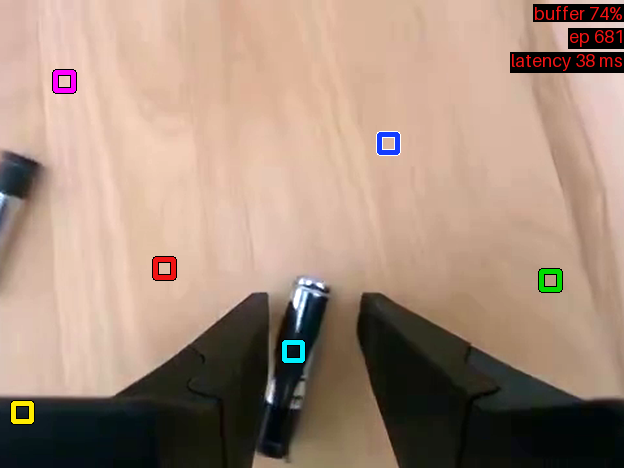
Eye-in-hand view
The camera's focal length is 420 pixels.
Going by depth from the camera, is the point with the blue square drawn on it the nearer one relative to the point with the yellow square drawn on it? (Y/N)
N.

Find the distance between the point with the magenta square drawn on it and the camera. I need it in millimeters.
Approximately 115 millimetres.

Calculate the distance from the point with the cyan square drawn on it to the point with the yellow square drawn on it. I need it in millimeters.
Approximately 69 millimetres.

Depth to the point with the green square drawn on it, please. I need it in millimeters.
Approximately 99 millimetres.

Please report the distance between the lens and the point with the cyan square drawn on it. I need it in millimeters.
Approximately 97 millimetres.

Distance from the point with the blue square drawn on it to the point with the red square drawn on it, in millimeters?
Approximately 65 millimetres.

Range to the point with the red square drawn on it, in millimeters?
Approximately 106 millimetres.

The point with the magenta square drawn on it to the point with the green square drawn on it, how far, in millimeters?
Approximately 136 millimetres.

